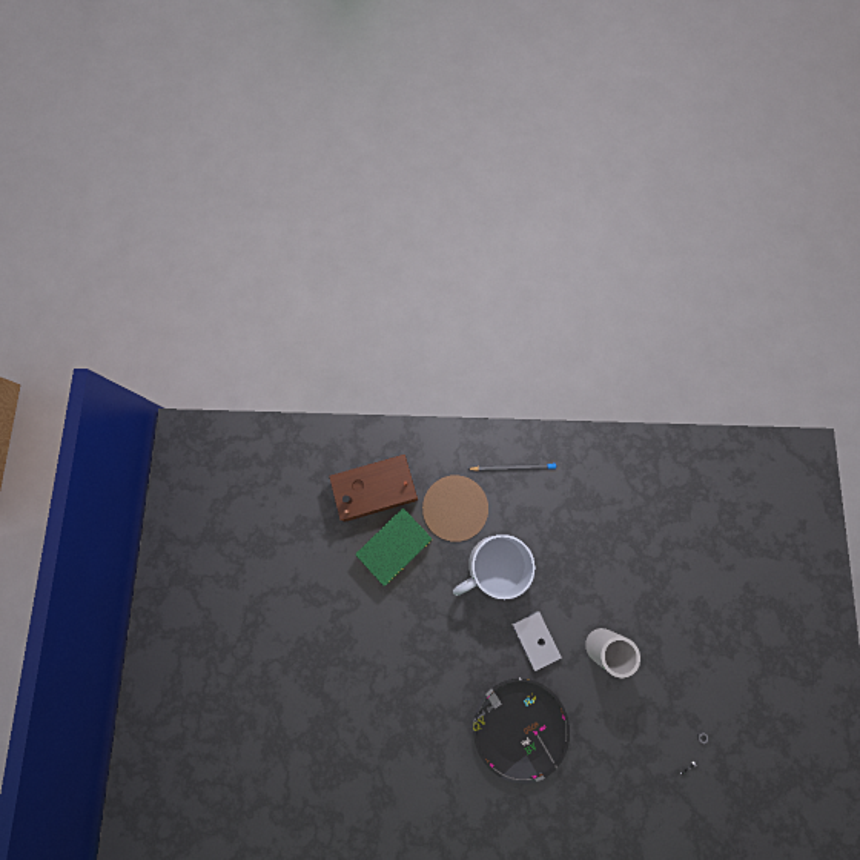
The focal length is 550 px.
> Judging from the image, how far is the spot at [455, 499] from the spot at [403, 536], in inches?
Around 4.1 in.
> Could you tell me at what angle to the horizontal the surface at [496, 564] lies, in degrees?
Around 0 deg.
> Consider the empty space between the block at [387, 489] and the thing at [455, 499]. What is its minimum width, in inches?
Around 0.3 in.
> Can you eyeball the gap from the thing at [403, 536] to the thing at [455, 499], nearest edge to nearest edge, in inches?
Around 0.3 in.
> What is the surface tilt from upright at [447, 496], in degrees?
Around 90 deg.
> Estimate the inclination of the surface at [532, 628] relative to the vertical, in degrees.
Around 90 deg.
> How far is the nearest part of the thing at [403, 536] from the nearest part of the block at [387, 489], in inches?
Around 0.3 in.
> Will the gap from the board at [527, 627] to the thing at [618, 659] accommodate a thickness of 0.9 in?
Yes.
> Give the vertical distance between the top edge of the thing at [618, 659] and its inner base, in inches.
Around 3.0 in.
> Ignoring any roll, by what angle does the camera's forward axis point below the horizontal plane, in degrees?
Around 78 deg.
